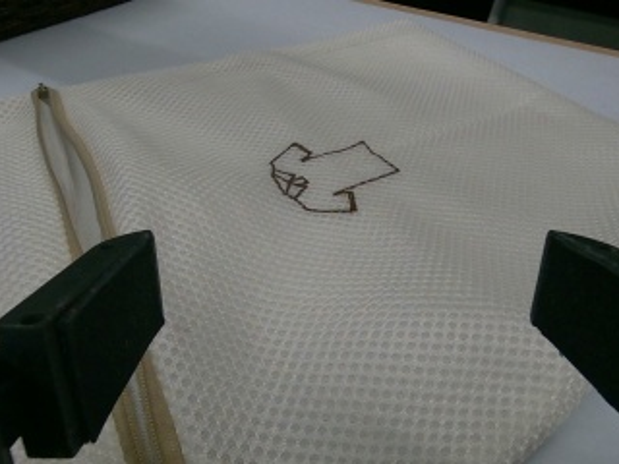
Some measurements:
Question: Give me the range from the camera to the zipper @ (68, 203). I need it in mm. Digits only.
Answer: 194

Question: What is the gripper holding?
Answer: The gripper isn't holding anything; its jaws are open.

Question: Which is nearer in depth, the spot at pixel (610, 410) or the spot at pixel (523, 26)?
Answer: spot at pixel (610, 410)

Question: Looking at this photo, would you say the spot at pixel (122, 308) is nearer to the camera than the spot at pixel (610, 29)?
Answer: yes

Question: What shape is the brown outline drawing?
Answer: It is shaped like a shirt.

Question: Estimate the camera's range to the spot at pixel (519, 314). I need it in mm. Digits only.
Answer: 159

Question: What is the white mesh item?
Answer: A zippered mesh bag

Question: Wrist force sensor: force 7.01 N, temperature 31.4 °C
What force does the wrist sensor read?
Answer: 7.01 N

